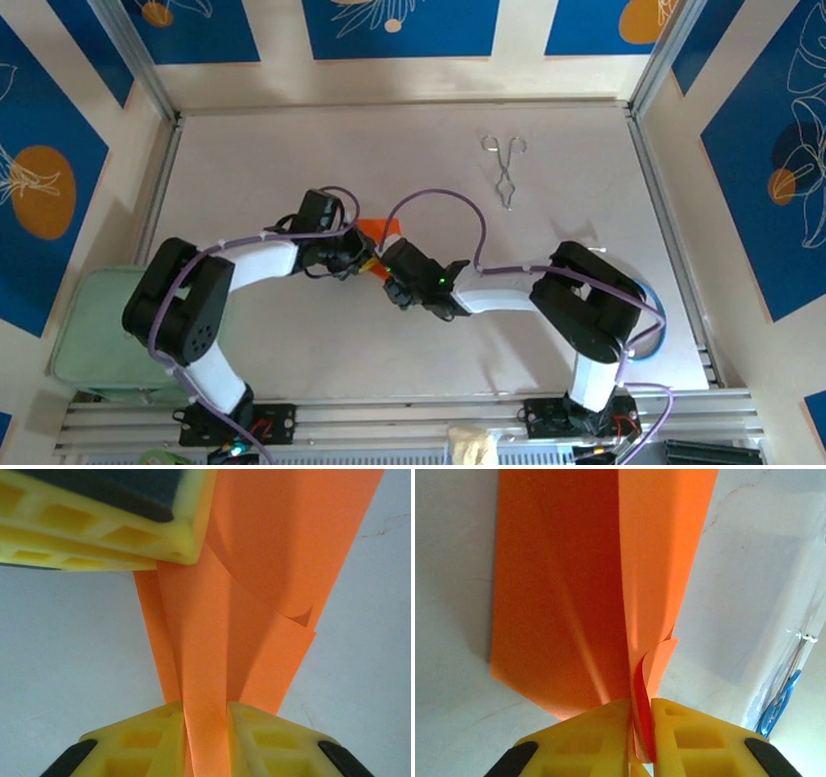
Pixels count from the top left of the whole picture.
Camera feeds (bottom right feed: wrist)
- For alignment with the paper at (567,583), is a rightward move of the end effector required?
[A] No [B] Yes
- [A] No
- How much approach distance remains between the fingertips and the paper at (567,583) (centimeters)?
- 1.4 cm
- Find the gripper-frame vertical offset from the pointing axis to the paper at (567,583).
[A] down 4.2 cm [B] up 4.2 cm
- [B] up 4.2 cm
